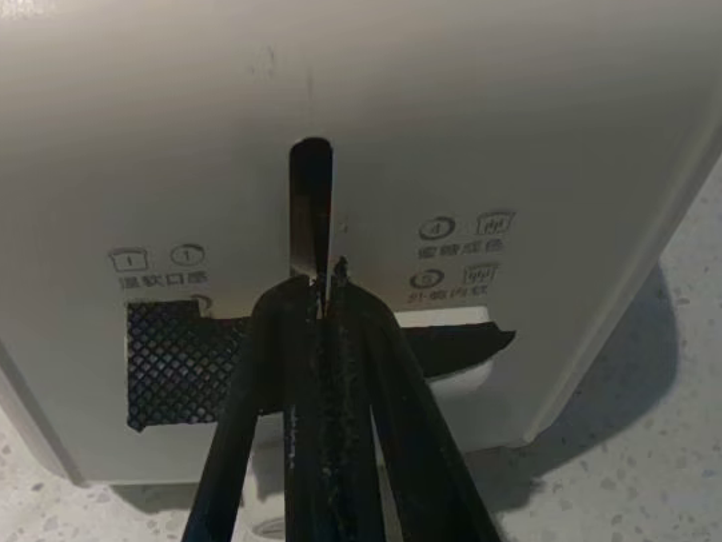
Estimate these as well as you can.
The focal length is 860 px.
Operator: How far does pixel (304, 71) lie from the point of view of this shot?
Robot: 10 centimeters
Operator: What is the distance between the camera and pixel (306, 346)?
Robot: 11 centimeters
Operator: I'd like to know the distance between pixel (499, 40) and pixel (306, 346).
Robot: 4 centimeters
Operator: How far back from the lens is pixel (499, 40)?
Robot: 10 centimeters
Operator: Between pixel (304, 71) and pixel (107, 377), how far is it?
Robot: 7 centimeters
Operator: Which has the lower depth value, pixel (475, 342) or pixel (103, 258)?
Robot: pixel (103, 258)
